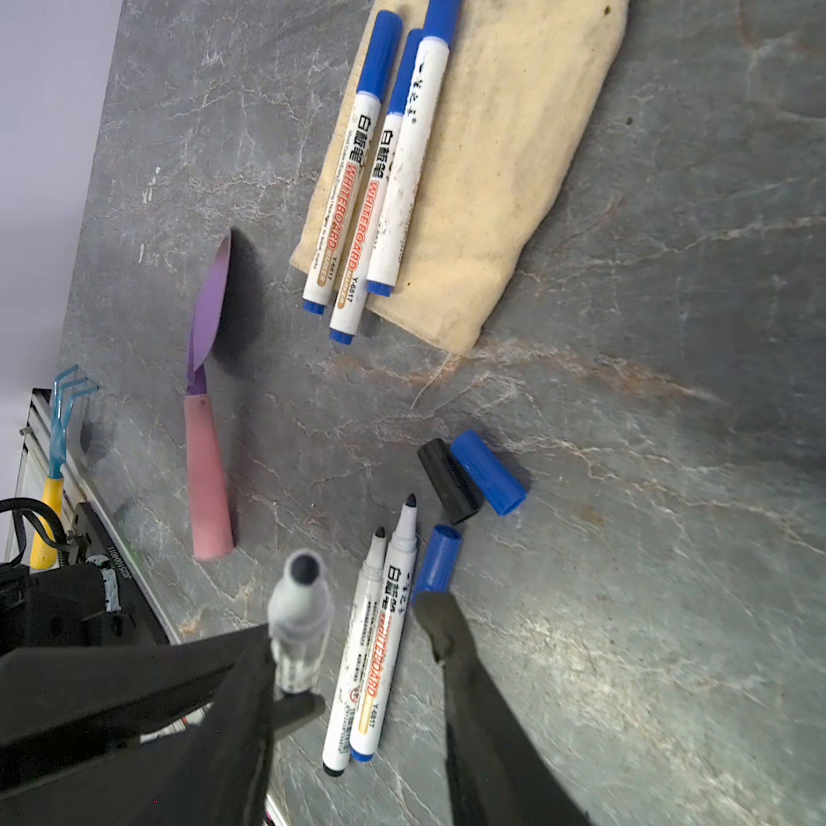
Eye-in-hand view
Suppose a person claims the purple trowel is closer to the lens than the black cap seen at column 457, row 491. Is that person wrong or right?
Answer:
wrong
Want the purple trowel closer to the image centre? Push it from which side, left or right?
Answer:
left
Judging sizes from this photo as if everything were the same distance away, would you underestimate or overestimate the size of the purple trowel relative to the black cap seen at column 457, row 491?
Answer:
underestimate
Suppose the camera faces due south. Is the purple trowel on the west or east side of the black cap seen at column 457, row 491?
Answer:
east
